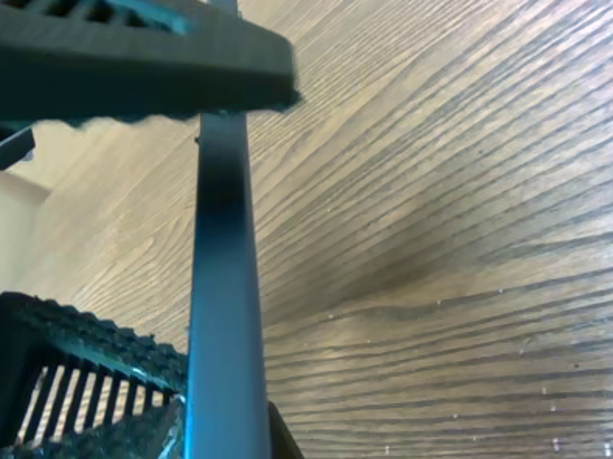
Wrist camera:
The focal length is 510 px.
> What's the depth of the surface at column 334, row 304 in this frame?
23.8 cm
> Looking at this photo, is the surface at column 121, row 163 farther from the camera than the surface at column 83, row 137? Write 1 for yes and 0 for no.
0
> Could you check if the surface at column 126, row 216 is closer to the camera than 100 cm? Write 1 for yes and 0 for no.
1
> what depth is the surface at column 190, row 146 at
43.0 cm
